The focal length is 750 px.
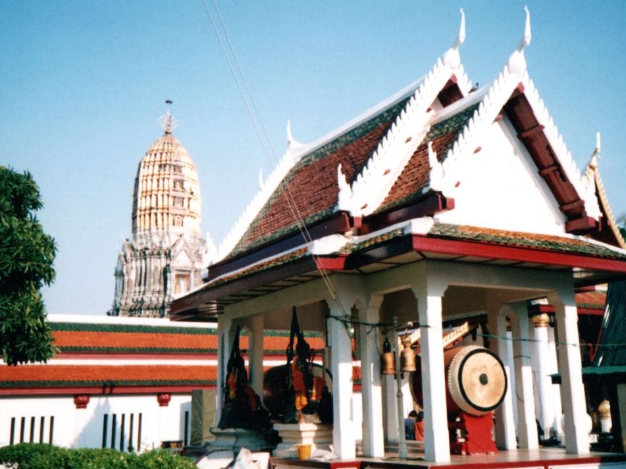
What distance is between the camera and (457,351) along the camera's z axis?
1380 cm

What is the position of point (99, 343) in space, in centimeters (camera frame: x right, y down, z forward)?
(-727, 372, 2556)

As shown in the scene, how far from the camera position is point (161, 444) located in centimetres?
2267

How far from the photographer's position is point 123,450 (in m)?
24.0

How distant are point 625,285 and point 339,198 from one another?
368 inches

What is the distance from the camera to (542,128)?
565 inches

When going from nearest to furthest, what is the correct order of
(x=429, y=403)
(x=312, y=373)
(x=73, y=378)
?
1. (x=429, y=403)
2. (x=312, y=373)
3. (x=73, y=378)

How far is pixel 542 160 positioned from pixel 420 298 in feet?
14.1

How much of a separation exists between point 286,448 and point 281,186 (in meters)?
7.90

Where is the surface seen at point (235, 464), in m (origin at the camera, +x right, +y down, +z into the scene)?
(-1.39, 4.16, 13.54)

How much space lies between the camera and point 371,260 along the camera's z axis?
41.9ft

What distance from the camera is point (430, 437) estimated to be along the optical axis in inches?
464

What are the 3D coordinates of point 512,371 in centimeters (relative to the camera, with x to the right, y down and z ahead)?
(476, 326, 1785)

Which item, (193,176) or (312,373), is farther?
(193,176)

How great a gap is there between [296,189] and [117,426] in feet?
36.1

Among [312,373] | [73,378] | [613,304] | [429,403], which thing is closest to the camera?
[429,403]

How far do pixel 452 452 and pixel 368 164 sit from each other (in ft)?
18.6

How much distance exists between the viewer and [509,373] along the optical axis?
660 inches

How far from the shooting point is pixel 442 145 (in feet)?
47.5

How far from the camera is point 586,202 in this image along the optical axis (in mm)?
14473

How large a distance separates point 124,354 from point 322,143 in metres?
11.0

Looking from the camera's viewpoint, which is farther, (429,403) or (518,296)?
(518,296)

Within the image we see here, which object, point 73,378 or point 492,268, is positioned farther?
point 73,378
